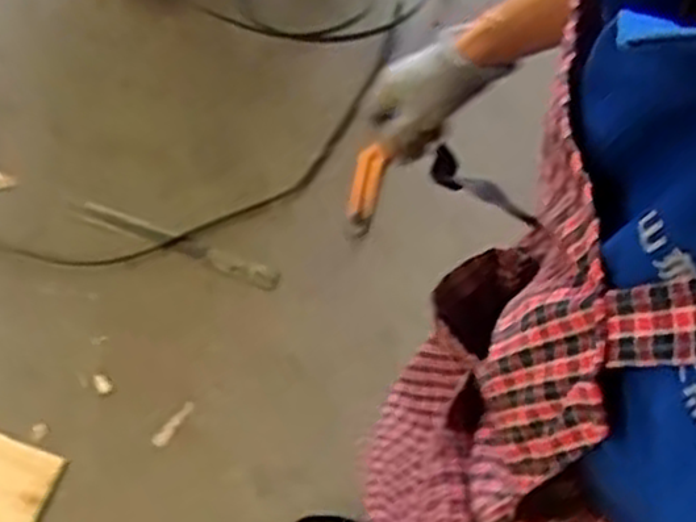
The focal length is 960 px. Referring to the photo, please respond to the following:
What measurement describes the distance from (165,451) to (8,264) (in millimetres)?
392

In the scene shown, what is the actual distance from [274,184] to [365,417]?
42.5cm

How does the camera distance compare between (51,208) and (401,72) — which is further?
(51,208)

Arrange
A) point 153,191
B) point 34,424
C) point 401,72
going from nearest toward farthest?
point 401,72
point 34,424
point 153,191

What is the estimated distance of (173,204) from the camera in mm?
1612

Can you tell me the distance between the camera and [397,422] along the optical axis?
0.880 m

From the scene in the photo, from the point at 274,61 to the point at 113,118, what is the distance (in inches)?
11.74

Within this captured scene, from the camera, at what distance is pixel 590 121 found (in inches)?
11.94

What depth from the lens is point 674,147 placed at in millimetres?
253

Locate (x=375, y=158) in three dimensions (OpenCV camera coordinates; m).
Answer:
(0.047, -0.174, 1.637)

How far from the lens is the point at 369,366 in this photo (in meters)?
1.534

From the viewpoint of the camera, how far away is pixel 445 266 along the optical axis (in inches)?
62.66

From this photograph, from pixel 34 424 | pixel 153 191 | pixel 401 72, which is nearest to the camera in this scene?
pixel 401 72

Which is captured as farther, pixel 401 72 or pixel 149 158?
pixel 149 158

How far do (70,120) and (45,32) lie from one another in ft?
0.695

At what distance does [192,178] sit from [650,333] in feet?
4.687

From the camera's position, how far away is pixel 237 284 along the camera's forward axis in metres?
1.573

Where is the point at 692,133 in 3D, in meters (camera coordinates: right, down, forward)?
(0.087, -0.032, 0.243)

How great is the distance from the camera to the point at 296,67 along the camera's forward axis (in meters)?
1.702

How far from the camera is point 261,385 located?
1528 millimetres

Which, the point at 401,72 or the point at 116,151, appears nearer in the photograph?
the point at 401,72

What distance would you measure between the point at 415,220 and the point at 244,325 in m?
0.333

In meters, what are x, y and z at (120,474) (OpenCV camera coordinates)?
(-0.346, 0.324, 1.457)
